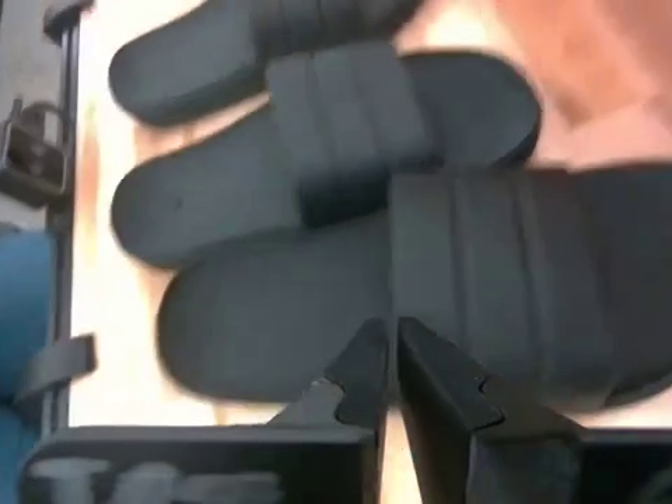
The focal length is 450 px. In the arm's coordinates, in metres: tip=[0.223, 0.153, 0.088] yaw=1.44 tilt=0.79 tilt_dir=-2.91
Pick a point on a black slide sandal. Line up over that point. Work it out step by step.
Black slide sandal: pixel (189, 67)
Spot straight below the gripper: (447, 375)
Error right in the image ~ -0.152 m
Error up in the image ~ 0.202 m
Image right, in the arm's axes = (cos(yaw), sin(yaw)) = (cos(1.44), sin(1.44)) = (0.130, 0.991)
Image up, in the arm's axes = (-sin(yaw), cos(yaw)) = (-0.991, 0.130)
Move = error right * image right + error up * image up = -0.152 * (0.130, 0.991) + 0.202 * (-0.991, 0.130) = (-0.220, -0.124) m
New position = tip + move = (0.223, 0.153) + (-0.220, -0.124) = (0.003, 0.029) m
Length of the move = sqrt((-0.220)**2 + (-0.124)**2) = 0.253 m
Lined up before the move (within 0.02 m)? 0.253 >= 0.02, so no
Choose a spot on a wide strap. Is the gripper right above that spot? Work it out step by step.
Wide strap: pixel (352, 125)
Spot straight below the gripper: (447, 375)
Error right in the image ~ -0.028 m
Error up in the image ~ 0.106 m
Image right, in the arm's axes = (cos(yaw), sin(yaw)) = (cos(1.44), sin(1.44)) = (0.130, 0.991)
Image up, in the arm's axes = (-sin(yaw), cos(yaw)) = (-0.991, 0.130)
Move = error right * image right + error up * image up = -0.028 * (0.130, 0.991) + 0.106 * (-0.991, 0.130) = (-0.109, -0.014) m
New position = tip + move = (0.223, 0.153) + (-0.109, -0.014) = (0.114, 0.139) m
Length of the move = sqrt((-0.109)**2 + (-0.014)**2) = 0.110 m
Lined up (within 0.02 m)? 0.110 >= 0.02, so no
